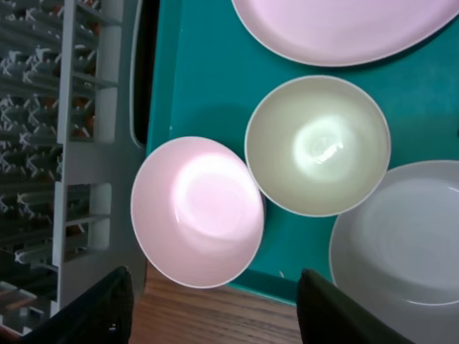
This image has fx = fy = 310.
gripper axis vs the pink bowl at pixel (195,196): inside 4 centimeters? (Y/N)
N
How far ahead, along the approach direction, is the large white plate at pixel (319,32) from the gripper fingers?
About 19.5 centimeters
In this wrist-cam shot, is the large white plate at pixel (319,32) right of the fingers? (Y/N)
Y
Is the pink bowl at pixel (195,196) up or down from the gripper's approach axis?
Down
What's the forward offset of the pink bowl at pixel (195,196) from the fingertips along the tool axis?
About 18.7 centimeters
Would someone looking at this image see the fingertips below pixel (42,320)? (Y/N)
N
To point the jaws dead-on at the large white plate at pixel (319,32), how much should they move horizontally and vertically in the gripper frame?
Right 8.2 centimeters, up 6.9 centimeters
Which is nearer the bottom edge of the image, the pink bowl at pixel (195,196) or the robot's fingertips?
The robot's fingertips
